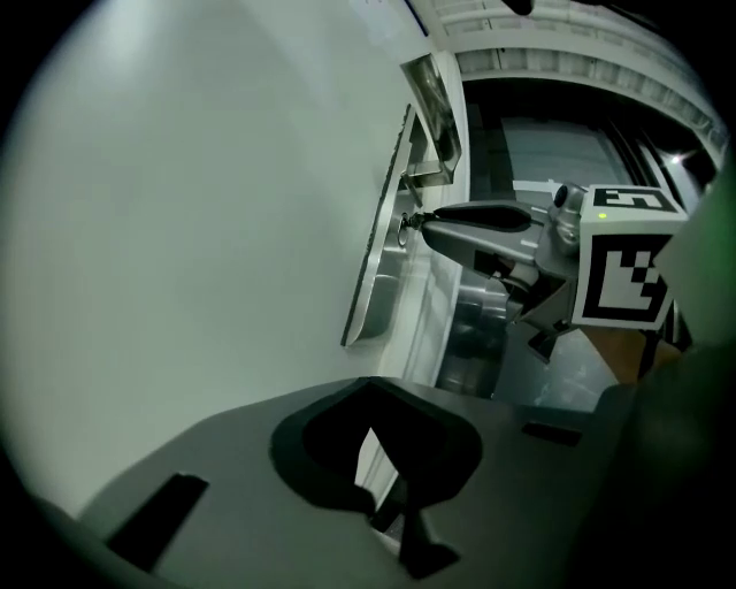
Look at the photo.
Question: Depth to the spot at pixel (208, 269), please.
(1) 12.4cm (2) 6.2cm
Answer: 2

Question: i need the depth for the spot at pixel (285, 297)
(1) 4.9cm (2) 7.0cm (3) 3.4cm (4) 9.9cm
Answer: 4

Question: Out of the spot at pixel (314, 142) and the spot at pixel (438, 335), which is closer in?
(1) the spot at pixel (314, 142) (2) the spot at pixel (438, 335)
Answer: 1

Question: How far is the spot at pixel (438, 335) to the spot at pixel (208, 269)?
(1) 11.9cm (2) 18.1cm (3) 27.4cm
Answer: 3

Question: Estimate, in the real 3D scene, the distance from the spot at pixel (488, 380) to the spot at pixel (314, 142).
(1) 128.7cm (2) 65.6cm
Answer: 2

